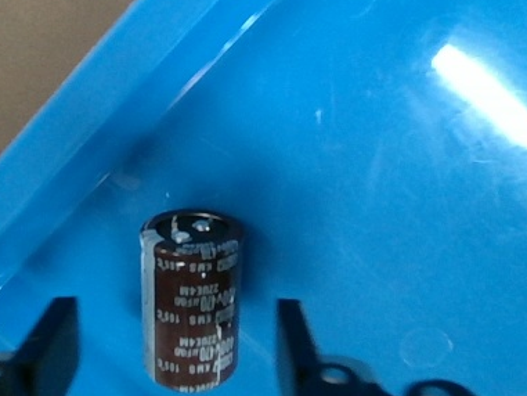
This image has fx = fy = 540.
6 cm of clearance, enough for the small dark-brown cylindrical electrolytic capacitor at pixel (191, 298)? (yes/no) Yes.
